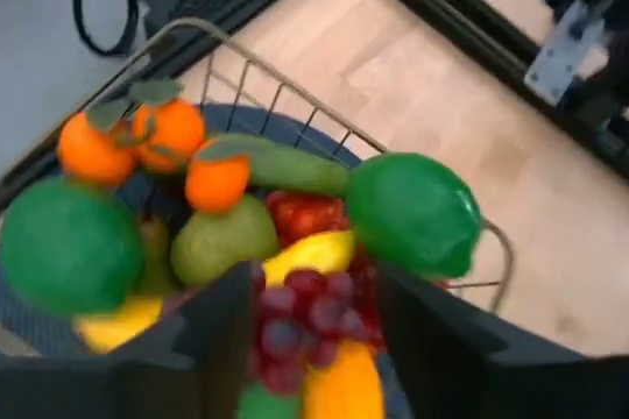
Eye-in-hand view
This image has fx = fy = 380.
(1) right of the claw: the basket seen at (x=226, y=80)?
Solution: Nope.
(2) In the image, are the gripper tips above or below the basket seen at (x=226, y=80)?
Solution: The gripper tips appear below the basket seen at (x=226, y=80) in the image.
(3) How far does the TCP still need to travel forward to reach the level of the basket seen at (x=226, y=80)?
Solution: In the pointing direction, the distance still to close between the jaws and the basket seen at (x=226, y=80) is 31.4 cm.
